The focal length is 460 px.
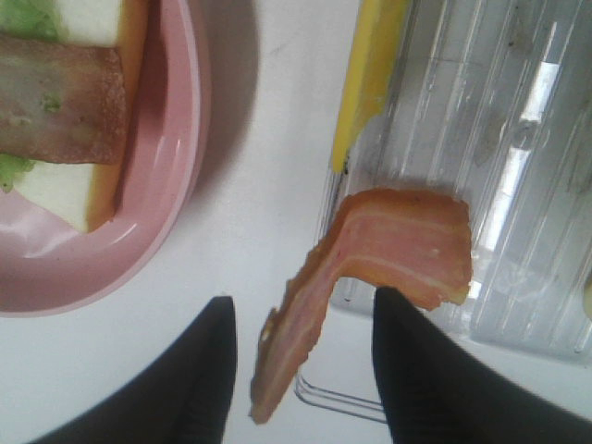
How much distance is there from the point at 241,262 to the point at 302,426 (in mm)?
93

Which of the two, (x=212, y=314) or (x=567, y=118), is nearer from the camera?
(x=212, y=314)

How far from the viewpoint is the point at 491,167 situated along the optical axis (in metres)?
0.175

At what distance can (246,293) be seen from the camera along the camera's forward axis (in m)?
0.213

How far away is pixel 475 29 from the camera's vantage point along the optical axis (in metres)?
0.160

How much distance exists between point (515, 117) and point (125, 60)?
0.455 feet

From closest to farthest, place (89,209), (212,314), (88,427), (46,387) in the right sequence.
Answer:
(88,427), (212,314), (89,209), (46,387)

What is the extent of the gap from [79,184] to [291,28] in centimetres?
10.0

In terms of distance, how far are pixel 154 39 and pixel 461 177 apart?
0.408ft

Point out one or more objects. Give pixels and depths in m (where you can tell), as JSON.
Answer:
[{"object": "loose bacon strip", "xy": [398, 244], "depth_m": 0.179}, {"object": "yellow cheese square", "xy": [365, 75]}]

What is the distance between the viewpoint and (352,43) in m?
0.169

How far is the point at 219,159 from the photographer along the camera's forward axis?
0.193m

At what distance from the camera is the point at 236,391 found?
0.766ft

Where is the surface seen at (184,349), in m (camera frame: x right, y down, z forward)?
(-0.022, 0.028, 0.089)

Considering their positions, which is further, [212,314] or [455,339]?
[455,339]

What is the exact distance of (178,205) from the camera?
164 millimetres

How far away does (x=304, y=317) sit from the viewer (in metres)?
0.123

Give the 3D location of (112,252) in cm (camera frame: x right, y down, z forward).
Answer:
(-8.1, 2.1, 20.4)
